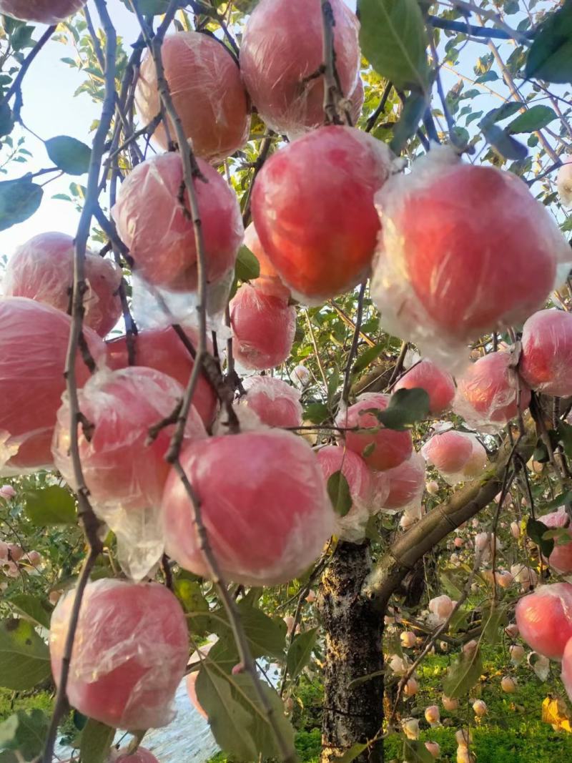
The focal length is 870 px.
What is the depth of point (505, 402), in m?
1.21
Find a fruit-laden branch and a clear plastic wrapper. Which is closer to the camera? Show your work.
Fruit-laden branch: pixel (442, 523), depth ≈ 155.5 cm
Clear plastic wrapper: pixel (125, 455), depth ≈ 54.7 cm
Compare the depths: 54.7 < 155.5
Closer: clear plastic wrapper
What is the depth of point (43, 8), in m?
0.76
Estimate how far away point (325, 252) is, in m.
0.54
